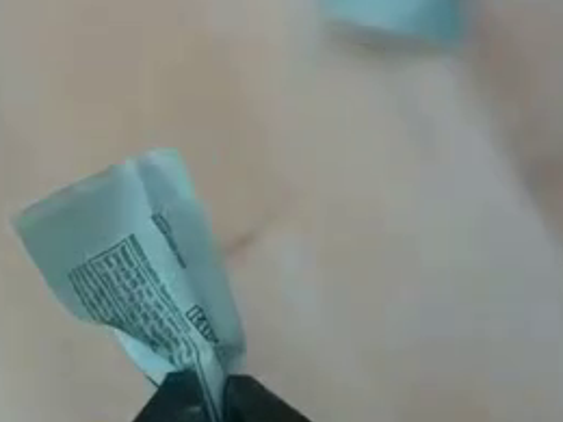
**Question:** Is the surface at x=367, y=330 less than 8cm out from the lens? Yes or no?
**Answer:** no

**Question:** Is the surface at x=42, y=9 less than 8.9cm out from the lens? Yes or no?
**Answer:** no

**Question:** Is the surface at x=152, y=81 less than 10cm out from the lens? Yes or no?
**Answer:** no

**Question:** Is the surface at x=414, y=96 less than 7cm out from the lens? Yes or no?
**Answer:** no

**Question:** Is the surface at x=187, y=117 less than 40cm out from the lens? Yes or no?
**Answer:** yes

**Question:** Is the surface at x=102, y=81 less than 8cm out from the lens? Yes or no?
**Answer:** no

